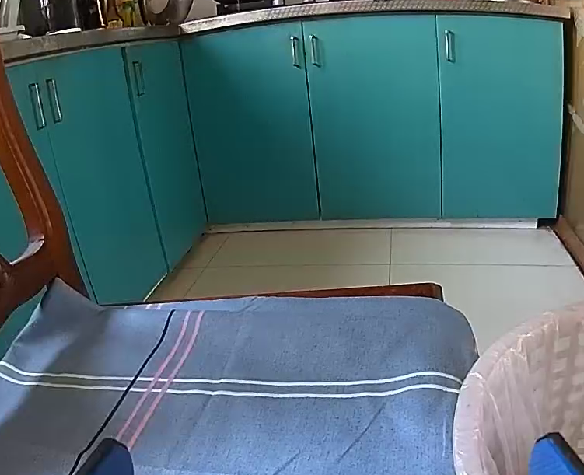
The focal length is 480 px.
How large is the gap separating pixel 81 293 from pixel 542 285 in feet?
3.862

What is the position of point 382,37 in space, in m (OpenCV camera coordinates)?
(0.266, -0.626, 1.376)

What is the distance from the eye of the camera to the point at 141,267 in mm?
1293

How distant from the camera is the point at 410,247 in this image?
4.877 feet

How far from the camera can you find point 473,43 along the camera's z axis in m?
1.325

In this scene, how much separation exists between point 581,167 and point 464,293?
0.570 m

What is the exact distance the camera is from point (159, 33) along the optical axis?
1.346m

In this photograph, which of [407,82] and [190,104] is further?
[190,104]

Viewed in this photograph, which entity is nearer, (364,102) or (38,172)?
(38,172)

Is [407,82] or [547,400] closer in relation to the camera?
[547,400]

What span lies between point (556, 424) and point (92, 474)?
335mm

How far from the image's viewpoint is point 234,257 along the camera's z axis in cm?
156.3

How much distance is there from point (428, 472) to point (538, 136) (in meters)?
1.439

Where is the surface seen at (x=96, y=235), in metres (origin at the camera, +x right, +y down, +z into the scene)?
(-0.471, -0.017, 1.087)

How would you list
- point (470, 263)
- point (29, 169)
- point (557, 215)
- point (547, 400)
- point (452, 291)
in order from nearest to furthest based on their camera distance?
1. point (547, 400)
2. point (29, 169)
3. point (452, 291)
4. point (470, 263)
5. point (557, 215)

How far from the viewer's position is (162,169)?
1409 millimetres

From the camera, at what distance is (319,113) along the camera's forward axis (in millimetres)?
1512

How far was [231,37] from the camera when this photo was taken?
57.41 inches

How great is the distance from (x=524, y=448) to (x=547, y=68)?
1.407 meters

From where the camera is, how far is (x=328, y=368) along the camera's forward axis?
0.348 metres

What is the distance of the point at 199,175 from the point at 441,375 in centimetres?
145.4

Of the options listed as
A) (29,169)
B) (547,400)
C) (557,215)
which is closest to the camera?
(547,400)

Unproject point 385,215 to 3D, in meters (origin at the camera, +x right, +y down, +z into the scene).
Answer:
(0.316, -0.077, 1.613)
